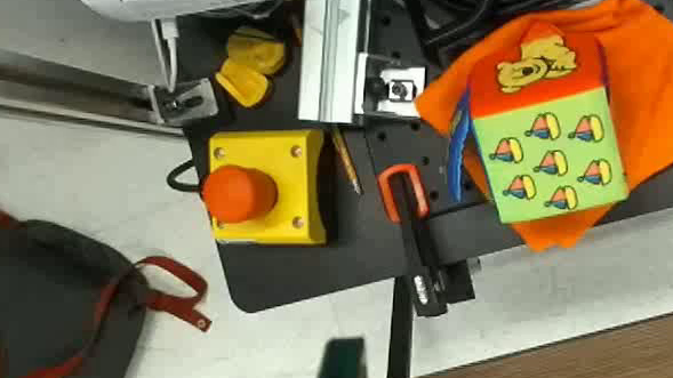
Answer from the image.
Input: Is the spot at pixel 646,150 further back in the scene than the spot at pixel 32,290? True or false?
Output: false
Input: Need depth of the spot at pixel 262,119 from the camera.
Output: The camera is 0.65 m from the spot at pixel 262,119.
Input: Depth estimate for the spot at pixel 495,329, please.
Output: 1.29 m from the camera.
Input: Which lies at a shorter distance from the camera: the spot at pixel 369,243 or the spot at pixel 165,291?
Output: The spot at pixel 369,243.
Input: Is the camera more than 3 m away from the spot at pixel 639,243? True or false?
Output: false
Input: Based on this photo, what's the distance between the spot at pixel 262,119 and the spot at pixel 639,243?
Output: I get 0.78 m.
